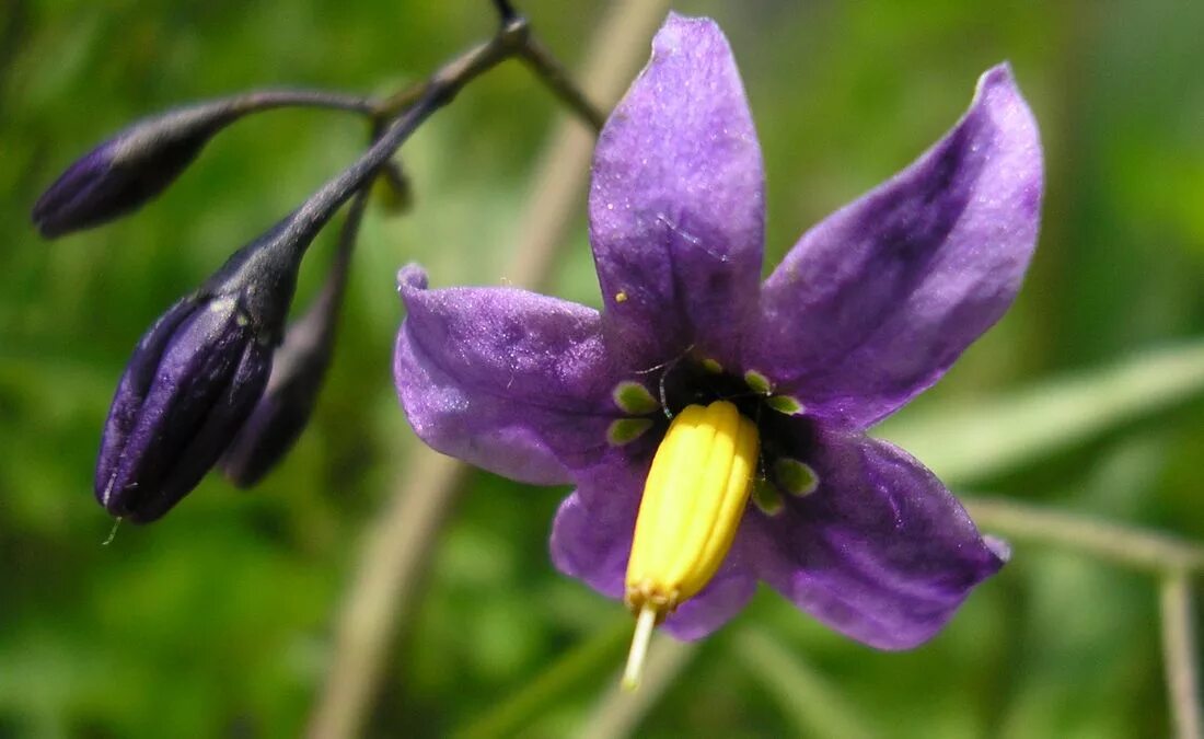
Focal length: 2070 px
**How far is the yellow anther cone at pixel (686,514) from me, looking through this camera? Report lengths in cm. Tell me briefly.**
Close to 4.9 cm.

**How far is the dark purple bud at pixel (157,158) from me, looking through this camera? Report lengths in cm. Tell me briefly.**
Close to 5.7 cm.

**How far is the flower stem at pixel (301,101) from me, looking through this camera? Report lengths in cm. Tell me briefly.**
Close to 5.8 cm.

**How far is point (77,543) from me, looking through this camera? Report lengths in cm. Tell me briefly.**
Close to 7.4 cm.

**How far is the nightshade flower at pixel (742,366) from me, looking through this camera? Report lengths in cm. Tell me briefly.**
Close to 5.2 cm.

